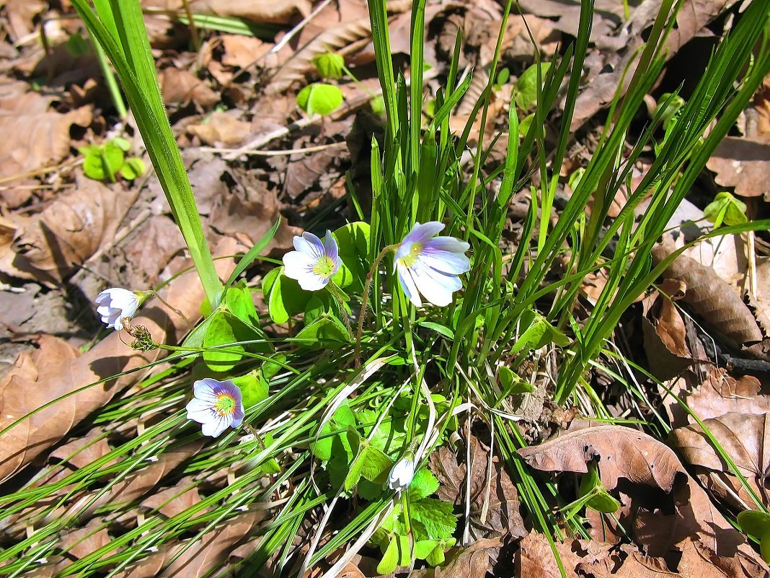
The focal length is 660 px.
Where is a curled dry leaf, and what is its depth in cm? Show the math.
Pixel: (645, 472)
Opposite edges: (559, 437), (751, 550)
Apparent size = sqrt((751 - 559)^2 + (550 - 437)^2) = 223 px
Real size ≈ 6.9 cm
Distance = focal length * real size / apparent size = 660 * 6.9 / 223 = 20.4 cm
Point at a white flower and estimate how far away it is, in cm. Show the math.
Pixel: (430, 264)
Opposite edges: (429, 223), (432, 304)
Apparent size = sqrt((432 - 429)^2 + (304 - 223)^2) = 81 px
Real size ≈ 2.1 cm
Distance = focal length * real size / apparent size = 660 * 2.1 / 81 = 17.1 cm
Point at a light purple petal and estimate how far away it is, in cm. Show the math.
Pixel: (445, 261)
Opposite edges: (418, 257), (470, 267)
Apparent size = sqrt((470 - 418)^2 + (267 - 257)^2) = 53 px
Real size ≈ 1.4 cm
Distance = focal length * real size / apparent size = 660 * 1.4 / 53 = 17.4 cm
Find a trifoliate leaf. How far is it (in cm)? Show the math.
Pixel: (324, 333)
Opposite edges: (294, 338), (347, 330)
Apparent size = sqrt((347 - 294)^2 + (338 - 330)^2) = 54 px
Real size ≈ 1.7 cm
Distance = focal length * real size / apparent size = 660 * 1.7 / 54 = 20.8 cm
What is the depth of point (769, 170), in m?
0.268
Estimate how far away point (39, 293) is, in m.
0.307
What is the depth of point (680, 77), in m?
0.303
